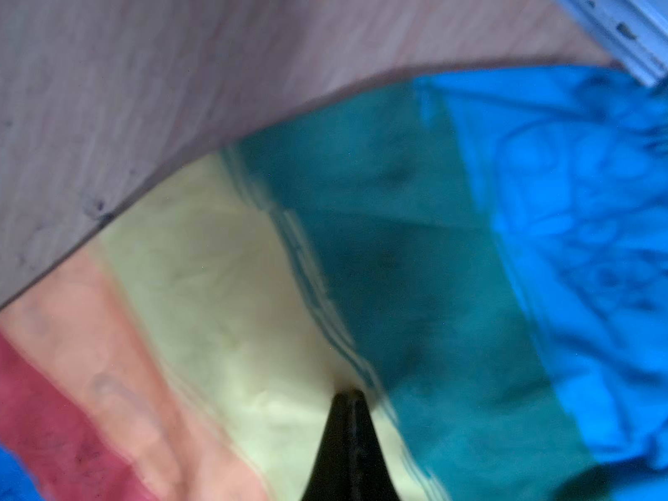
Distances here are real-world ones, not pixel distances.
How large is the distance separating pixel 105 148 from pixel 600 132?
136 mm

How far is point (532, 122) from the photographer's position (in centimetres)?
7.1

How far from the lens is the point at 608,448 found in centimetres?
8.9

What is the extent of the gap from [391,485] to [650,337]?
8.4 centimetres

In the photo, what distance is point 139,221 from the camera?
0.091m

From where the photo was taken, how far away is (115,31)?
0.076 meters

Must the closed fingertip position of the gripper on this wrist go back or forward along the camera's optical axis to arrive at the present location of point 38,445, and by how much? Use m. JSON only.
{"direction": "forward", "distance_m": 0.019}

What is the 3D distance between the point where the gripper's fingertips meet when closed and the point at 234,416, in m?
0.038

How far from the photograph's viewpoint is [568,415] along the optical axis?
3.46 inches

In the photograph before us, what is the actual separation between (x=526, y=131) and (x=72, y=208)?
0.136 m

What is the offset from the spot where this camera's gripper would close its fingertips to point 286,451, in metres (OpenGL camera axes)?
(-0.019, -0.019, -0.008)

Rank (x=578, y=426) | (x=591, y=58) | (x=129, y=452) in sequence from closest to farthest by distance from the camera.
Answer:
(x=591, y=58) → (x=578, y=426) → (x=129, y=452)

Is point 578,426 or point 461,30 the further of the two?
point 578,426

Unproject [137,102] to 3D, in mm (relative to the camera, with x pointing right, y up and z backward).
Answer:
(-56, 39, -80)

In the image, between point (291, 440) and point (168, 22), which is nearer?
point (168, 22)

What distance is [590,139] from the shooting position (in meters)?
0.070

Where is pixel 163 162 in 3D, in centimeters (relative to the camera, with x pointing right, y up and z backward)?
(-5.0, 2.4, -8.3)

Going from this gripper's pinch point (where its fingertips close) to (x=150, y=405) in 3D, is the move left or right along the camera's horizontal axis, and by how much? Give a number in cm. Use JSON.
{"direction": "left", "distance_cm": 7.0}

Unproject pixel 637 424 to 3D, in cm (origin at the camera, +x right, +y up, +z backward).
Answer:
(9.3, -5.0, -8.5)

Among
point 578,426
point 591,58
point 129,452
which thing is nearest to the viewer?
point 591,58

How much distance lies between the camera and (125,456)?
0.369ft

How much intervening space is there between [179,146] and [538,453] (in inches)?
5.71

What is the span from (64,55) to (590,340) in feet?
0.559

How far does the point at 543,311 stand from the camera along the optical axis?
3.24 inches

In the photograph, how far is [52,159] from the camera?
0.088 metres

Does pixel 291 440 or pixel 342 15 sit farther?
pixel 291 440
